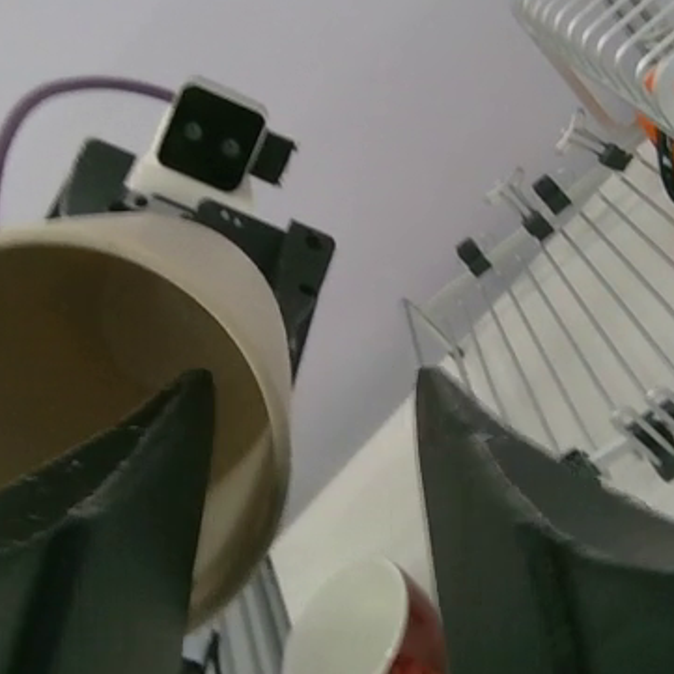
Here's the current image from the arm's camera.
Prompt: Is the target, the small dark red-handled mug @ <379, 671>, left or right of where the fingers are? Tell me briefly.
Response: Should be right.

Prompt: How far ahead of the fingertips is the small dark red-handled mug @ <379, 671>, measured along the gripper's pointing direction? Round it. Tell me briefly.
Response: 1 inch from the fingertips.

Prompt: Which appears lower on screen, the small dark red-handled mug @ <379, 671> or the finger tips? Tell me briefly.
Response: In the image, the small dark red-handled mug @ <379, 671> appears lower than the finger tips.

